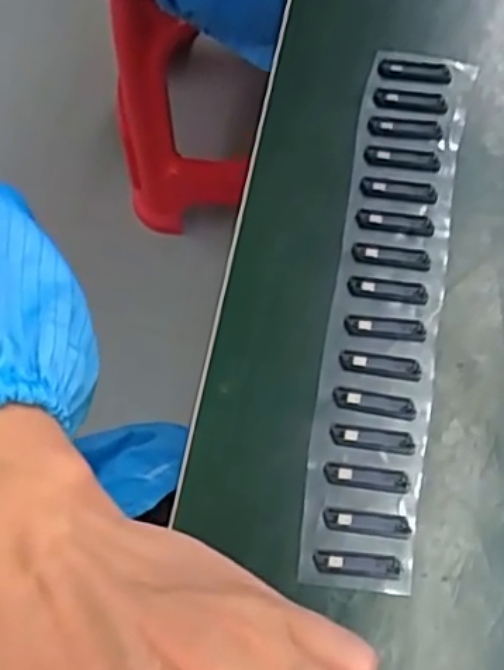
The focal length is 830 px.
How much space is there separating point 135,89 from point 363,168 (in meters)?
0.79

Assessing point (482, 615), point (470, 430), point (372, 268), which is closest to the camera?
point (482, 615)

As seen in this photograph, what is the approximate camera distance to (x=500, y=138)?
1.010 feet

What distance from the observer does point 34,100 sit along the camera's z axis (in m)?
1.14

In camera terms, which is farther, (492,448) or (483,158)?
(483,158)

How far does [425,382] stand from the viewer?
275 millimetres

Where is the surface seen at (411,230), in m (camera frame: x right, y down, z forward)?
(0.057, -0.037, 0.298)

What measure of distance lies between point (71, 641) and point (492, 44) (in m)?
0.27

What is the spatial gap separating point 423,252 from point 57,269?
12.6cm

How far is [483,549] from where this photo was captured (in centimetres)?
24.8

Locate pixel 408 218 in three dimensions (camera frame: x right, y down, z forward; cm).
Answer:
(5.7, -4.1, 30.0)

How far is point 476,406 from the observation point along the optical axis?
267 millimetres

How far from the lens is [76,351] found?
0.912 feet

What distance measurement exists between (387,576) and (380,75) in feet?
0.63

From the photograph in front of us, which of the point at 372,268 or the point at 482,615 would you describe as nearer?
the point at 482,615

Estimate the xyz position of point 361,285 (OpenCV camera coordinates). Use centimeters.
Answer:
(3.8, -1.7, 29.0)

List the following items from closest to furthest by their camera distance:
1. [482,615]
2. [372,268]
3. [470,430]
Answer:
[482,615]
[470,430]
[372,268]

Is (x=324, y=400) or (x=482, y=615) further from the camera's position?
(x=324, y=400)

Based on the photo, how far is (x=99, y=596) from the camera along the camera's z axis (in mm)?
205

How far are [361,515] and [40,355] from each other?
113mm

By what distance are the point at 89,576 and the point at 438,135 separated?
20.4 centimetres

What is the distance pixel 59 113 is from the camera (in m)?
1.14

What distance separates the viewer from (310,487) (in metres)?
0.26
